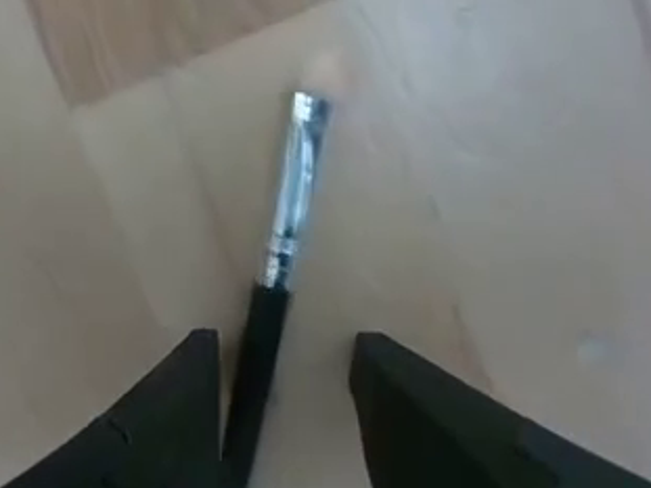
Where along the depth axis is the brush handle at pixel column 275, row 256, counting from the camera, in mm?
108 millimeters.

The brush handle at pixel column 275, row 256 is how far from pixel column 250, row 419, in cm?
2.6 centimeters.

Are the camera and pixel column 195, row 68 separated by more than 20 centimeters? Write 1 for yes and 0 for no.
0

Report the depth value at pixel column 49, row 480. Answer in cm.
5.9 centimeters.

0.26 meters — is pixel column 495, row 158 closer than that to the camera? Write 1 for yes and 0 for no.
1

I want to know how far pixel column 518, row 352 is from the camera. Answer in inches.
4.5 inches.

